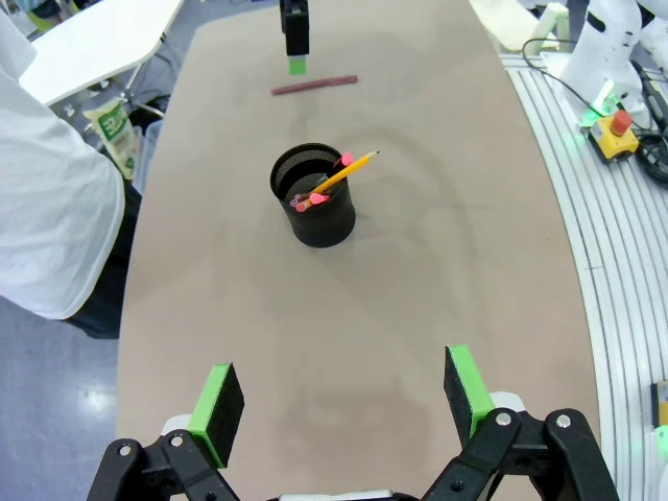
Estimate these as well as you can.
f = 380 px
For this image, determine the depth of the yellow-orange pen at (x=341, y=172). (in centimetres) Around 36.0 cm
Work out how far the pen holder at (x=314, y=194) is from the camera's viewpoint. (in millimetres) Around 356 mm
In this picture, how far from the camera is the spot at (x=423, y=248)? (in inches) Around 17.5 in
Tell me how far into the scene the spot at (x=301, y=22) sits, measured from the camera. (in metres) Around 0.370 m
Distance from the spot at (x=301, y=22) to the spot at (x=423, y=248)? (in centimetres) Around 30.3 cm
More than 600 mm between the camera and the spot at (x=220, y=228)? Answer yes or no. No
